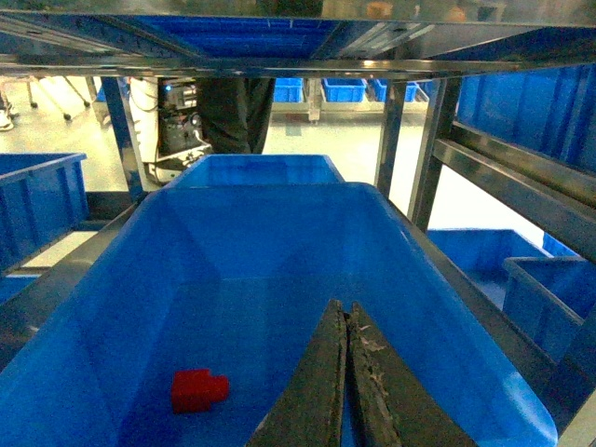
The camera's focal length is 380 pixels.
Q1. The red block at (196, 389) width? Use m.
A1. It's about 0.056 meters across.

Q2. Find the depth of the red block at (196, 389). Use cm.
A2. 37.9 centimeters.

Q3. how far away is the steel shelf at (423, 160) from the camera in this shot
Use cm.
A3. Estimated at 96.1 centimeters.

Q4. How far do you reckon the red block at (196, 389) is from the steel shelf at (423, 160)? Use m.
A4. roughly 0.795 meters

